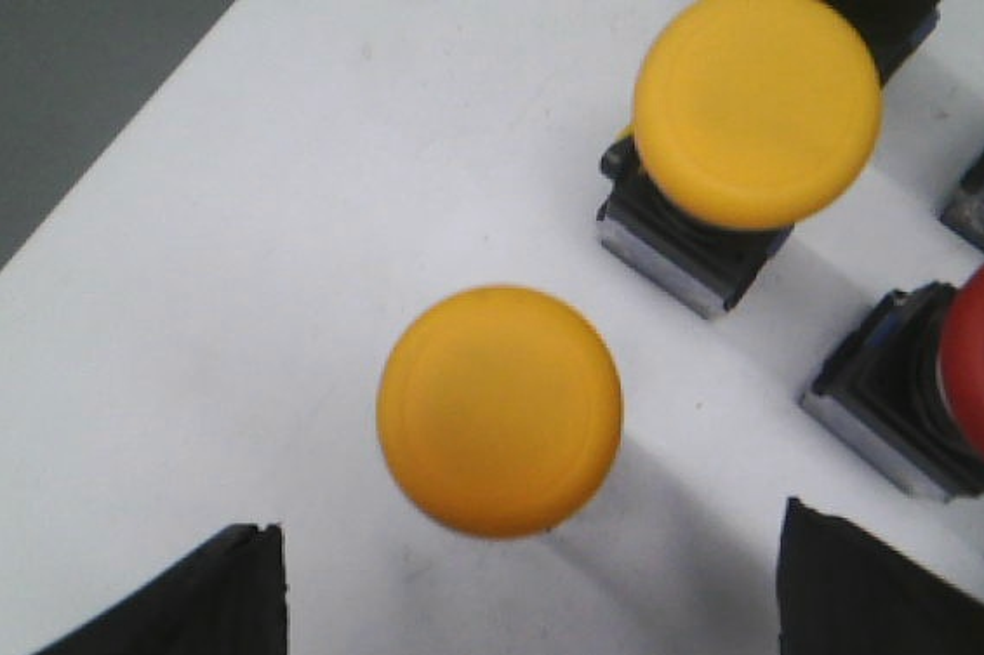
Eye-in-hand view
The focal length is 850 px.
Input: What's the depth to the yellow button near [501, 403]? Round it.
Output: The camera is 0.13m from the yellow button near [501, 403].
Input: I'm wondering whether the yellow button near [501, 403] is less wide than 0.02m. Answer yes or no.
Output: No
